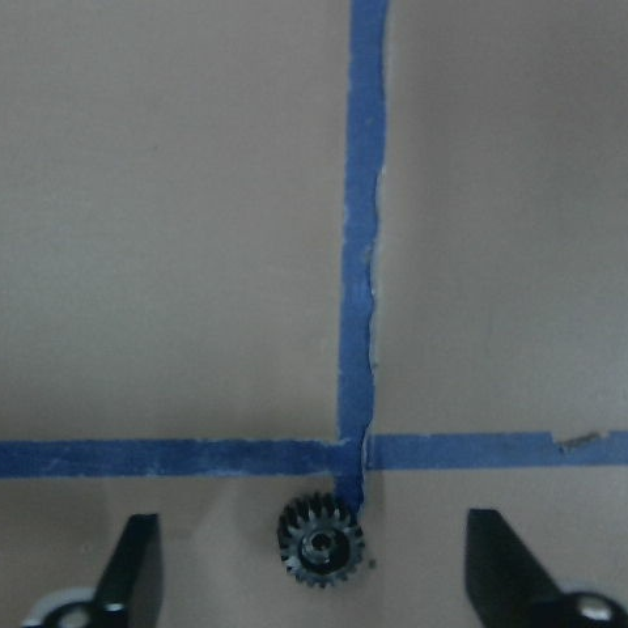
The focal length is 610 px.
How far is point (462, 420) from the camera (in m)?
0.162
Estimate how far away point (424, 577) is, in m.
0.173
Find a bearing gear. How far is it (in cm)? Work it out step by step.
Location: (319, 533)
Opposite edges: (309, 495), (331, 586)
Span in pixels = sqrt((331 - 309)^2 + (586 - 495)^2) = 94 px
Physical span ≈ 2.5 cm
Distance from the camera = focal length * physical span / span in pixels = 610 * 2.5 / 94 = 16.2 cm
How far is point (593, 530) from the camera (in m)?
0.174
